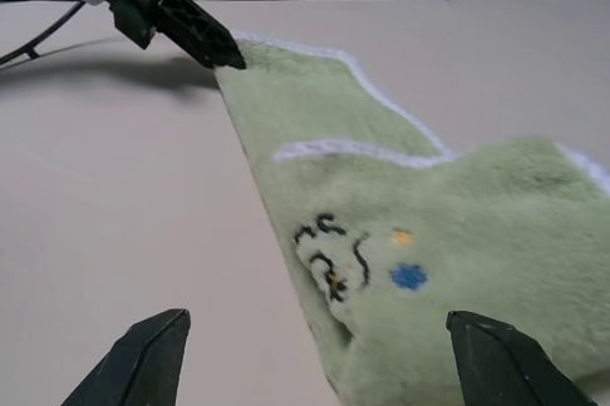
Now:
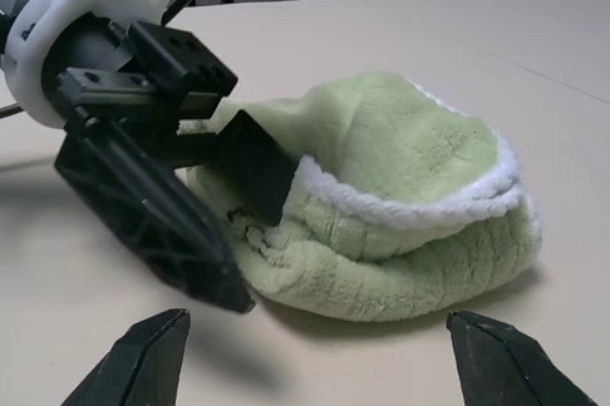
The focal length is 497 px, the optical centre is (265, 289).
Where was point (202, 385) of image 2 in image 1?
[231, 313]
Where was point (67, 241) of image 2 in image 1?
[131, 188]
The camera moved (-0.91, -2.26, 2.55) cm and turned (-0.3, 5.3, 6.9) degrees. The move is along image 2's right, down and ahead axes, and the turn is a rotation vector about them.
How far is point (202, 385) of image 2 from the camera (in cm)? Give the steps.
In image 1: (231, 313)
Lens distortion: small
Without the rotation = (231, 313) rotated by (0.3, -5.3, -6.9) degrees = (188, 317)
Parallax in y = 317 − 385 = -68 px
Pixels from centre = 317 − 289 = 28 px
Depth = (focal length × move down − pixels from centre × move ahead) ÷ parallax = (497 × (-2.26) − 28 × 2.55) ÷ (-68) = (-1123.22 − 71.4) ÷ (-68) = -1194.62 ÷ (-68) = 17.6 cm
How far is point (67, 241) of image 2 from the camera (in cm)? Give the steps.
In image 1: (131, 188)
Lens distortion: small
Without the rotation = (131, 188) rotated by (0.3, -5.3, -6.9) degrees = (68, 202)
Parallax in y = 202 − 241 = -39 px
Pixels from centre = 202 − 289 = -87 px
Depth = (focal length × move down − pixels from centre × move ahead) ÷ parallax = (497 × (-2.26) − (-87) × 2.55) ÷ (-39) = (-1123.22 − (-221.85)) ÷ (-39) = -901.37 ÷ (-39) = 23.1 cm
